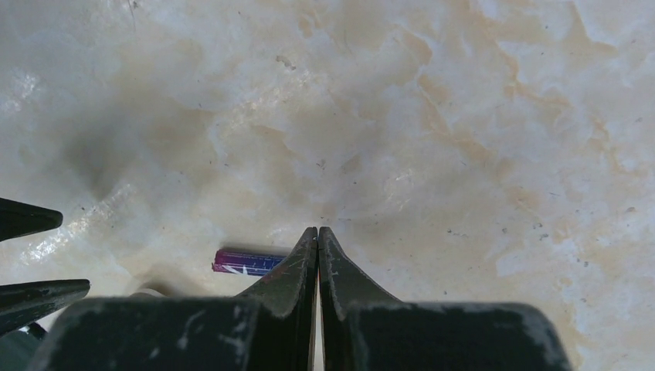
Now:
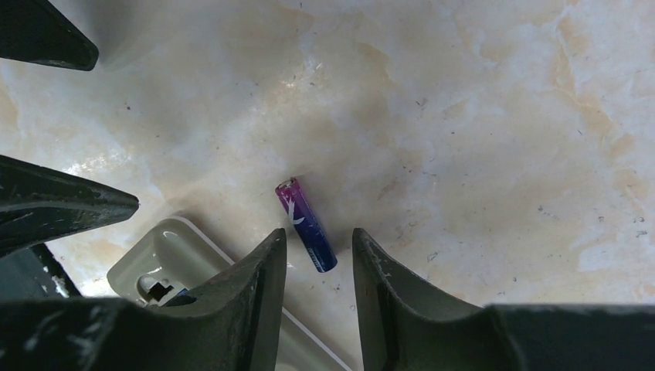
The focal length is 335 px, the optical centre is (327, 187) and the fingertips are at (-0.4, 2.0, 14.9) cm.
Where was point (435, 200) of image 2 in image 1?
[355, 240]
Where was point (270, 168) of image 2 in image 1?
[211, 236]
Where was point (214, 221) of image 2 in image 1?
[176, 285]
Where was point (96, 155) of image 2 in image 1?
[66, 251]
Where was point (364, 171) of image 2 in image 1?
[288, 226]
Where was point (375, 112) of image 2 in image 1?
[285, 178]
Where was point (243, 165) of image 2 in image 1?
[188, 237]
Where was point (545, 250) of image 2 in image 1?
[464, 265]
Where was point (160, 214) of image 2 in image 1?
[130, 287]
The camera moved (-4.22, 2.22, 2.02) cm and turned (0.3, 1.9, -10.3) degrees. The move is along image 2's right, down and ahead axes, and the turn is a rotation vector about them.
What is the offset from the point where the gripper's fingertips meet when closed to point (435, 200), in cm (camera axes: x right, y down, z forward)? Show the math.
Same point in image 1: (355, 240)
Lens distortion: small
With the camera's turn undone = (355, 240) rotated by (-0.3, -1.9, 10.3) degrees = (334, 245)
Shift in x = 334 - 435 = -101 px
Pixels from centre = 334 - 327 = 7 px
Depth = (focal length * move right - pixels from centre * move ahead) / shift = (335 * (-4.22) - 7 * 2.02) / (-101) = (-1413.7 - 14.14) / (-101) = -1427.84 / (-101) = 14.1 cm
Right of the camera = (x - centre x) * depth / focal length = (435 - 327) * 14.1 / 335 = 4.5 cm
Down from the camera = (y - centre y) * depth / focal length = (200 - 187) * 14.1 / 335 = 0.5 cm
Offset = (right, down, depth) - fingertips = (4.5, 0.5, 14.1) - (-0.4, 2.0, 14.9) = (4.9, -1.5, -0.8) cm
Would closing now pinch that exact spot? maybe
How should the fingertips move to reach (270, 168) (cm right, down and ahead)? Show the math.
Same point in image 1: (211, 236)
Lens distortion: small
With the camera's turn undone = (211, 236) rotated by (-0.3, -1.9, 10.3) degrees = (191, 216)
Shift in x = 191 - 270 = -79 px
Pixels from centre = 191 - 327 = -136 px
Depth = (focal length * move right - pixels from centre * move ahead) / shift = (335 * (-4.22) - (-136) * 2.02) / (-79) = (-1413.7 - (-274.72)) / (-79) = -1138.98 / (-79) = 14.4 cm
Right of the camera = (x - centre x) * depth / focal length = (270 - 327) * 14.4 / 335 = -2.5 cm
Down from the camera = (y - centre y) * depth / focal length = (168 - 187) * 14.4 / 335 = -0.8 cm
Offset = (right, down, depth) - fingertips = (-2.5, -0.8, 14.4) - (-0.4, 2.0, 14.9) = (-2.1, -2.8, -0.5) cm
Would closing now pinch that exact spot? no
